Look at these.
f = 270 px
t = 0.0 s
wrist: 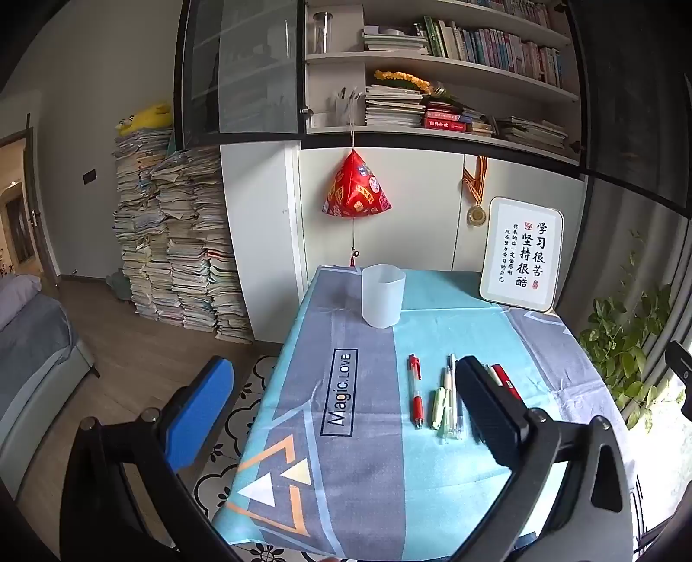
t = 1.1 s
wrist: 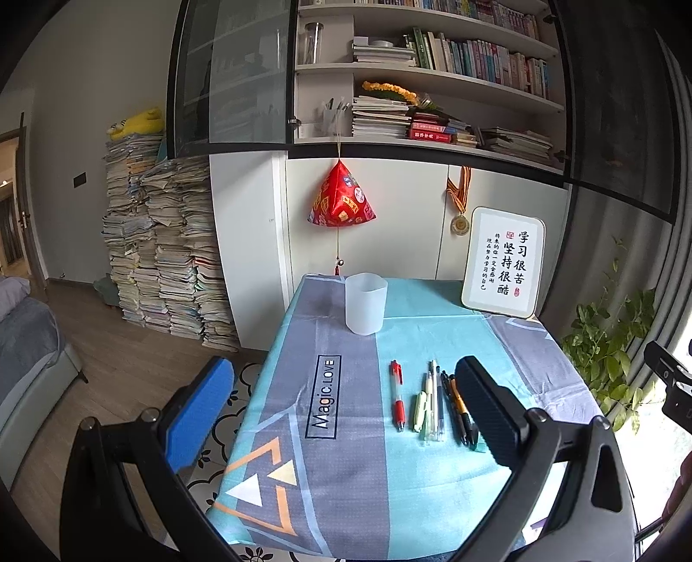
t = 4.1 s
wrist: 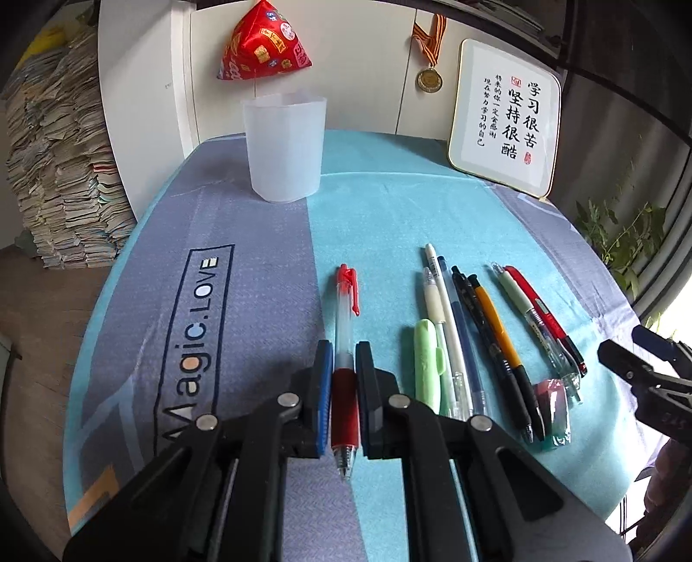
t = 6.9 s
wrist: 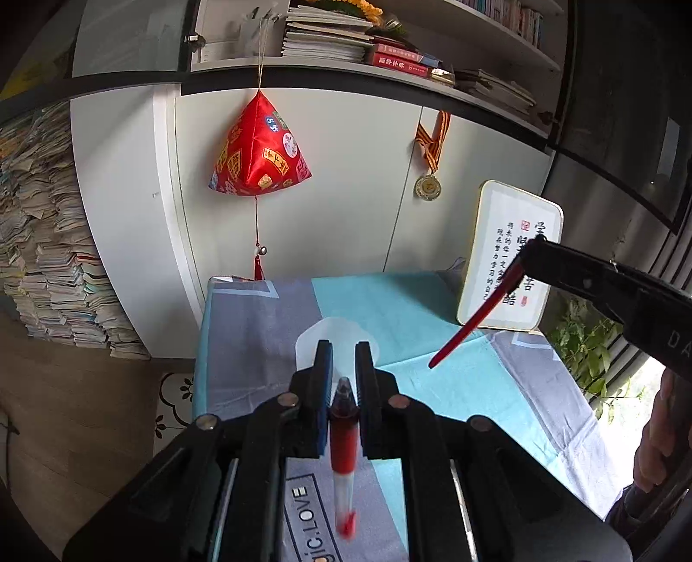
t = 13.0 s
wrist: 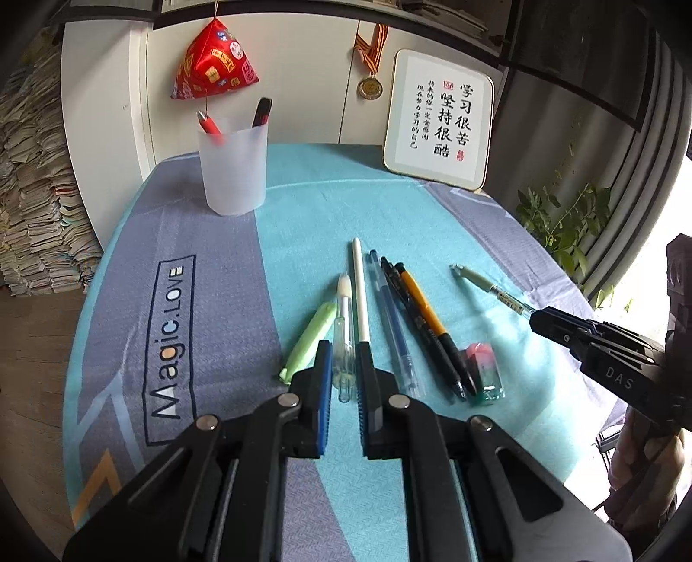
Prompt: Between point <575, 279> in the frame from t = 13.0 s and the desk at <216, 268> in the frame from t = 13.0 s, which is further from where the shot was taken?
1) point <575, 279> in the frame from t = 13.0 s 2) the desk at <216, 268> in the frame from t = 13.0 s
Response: 1)

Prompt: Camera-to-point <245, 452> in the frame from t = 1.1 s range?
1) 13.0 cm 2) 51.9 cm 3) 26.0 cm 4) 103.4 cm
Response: 3)

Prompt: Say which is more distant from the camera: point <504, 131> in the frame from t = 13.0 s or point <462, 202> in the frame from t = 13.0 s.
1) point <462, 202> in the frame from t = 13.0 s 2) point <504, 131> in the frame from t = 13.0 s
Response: 2)

